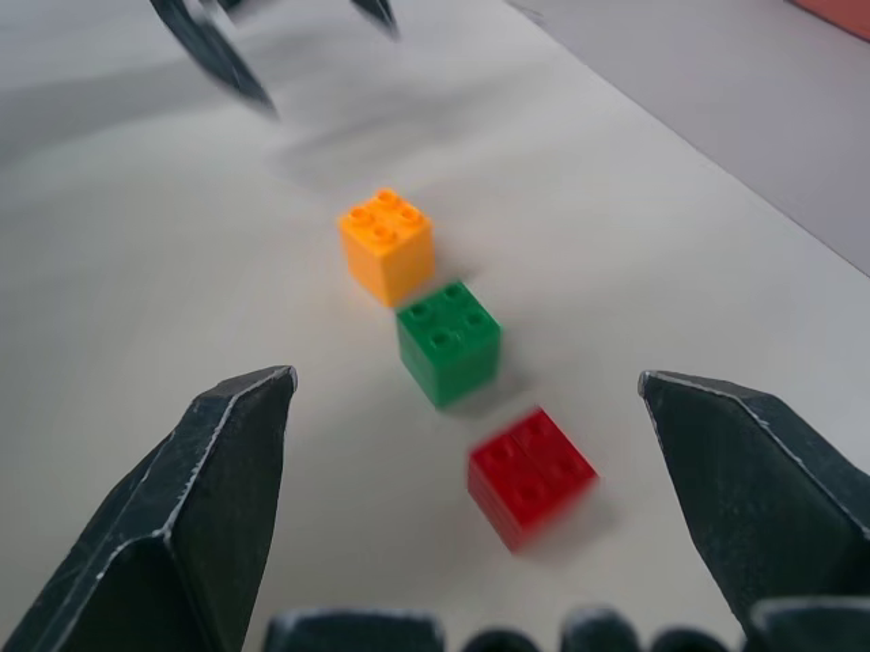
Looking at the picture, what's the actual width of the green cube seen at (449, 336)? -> 4.2 cm
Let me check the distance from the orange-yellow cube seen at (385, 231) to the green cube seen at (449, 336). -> 5.8 cm
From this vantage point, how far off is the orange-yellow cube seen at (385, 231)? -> 23.1 cm
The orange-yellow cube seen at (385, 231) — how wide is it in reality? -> 4.5 cm
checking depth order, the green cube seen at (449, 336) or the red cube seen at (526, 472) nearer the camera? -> The red cube
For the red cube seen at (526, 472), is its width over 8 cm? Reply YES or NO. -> NO
